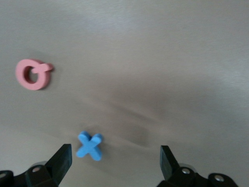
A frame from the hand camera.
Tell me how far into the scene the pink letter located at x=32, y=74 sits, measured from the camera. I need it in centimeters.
It's roughly 16.2 centimeters from the lens.
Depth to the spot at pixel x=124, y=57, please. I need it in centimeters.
Roughly 14.7 centimeters from the viewpoint.
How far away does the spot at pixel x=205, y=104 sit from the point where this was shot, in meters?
It's 0.150 meters away.
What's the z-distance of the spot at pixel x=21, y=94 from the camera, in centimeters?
It's roughly 17.0 centimeters from the lens.
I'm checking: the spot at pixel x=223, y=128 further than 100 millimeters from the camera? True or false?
true
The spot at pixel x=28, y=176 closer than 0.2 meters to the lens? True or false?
true
